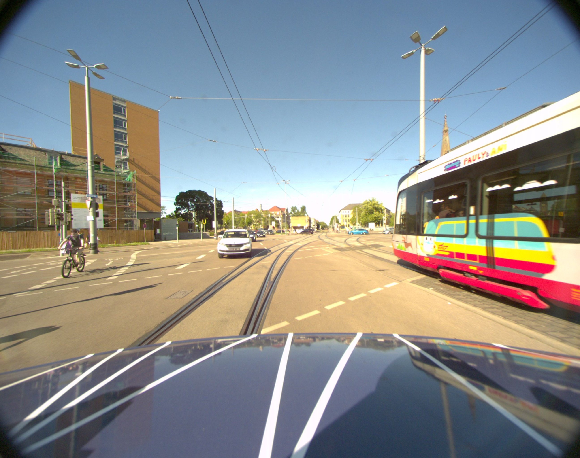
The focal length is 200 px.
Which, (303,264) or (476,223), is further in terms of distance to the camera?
(303,264)

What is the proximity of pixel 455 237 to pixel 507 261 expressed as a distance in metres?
1.19

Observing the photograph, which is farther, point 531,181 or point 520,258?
point 531,181

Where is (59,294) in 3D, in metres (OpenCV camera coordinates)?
(-6.90, 1.88, 6.08)

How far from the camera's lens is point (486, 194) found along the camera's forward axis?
13.0ft

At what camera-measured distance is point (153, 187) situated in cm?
5996

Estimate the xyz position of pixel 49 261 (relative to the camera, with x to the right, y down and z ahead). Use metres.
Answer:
(-14.97, 1.86, 12.62)

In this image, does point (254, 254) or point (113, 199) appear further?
point (113, 199)

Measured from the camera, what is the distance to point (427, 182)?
5.55 meters

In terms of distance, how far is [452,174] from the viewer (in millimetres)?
4690

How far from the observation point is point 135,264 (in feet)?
36.0

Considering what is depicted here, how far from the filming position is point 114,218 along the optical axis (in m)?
31.7

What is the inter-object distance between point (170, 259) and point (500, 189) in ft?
47.1

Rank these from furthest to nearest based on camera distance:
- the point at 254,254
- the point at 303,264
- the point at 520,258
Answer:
1. the point at 254,254
2. the point at 303,264
3. the point at 520,258

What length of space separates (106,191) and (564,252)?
43.1 m

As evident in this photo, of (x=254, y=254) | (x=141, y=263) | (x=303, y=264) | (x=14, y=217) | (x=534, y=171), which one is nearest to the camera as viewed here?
(x=534, y=171)

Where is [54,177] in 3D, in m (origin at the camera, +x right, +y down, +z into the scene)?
(-33.23, -7.64, 28.63)

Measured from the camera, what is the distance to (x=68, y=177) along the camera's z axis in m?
29.5

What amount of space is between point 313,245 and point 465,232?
52.0 feet

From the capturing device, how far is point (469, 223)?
4.48 m

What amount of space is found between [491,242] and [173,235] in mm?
47068

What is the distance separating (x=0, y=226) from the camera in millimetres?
25517

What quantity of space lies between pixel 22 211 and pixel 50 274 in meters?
36.7
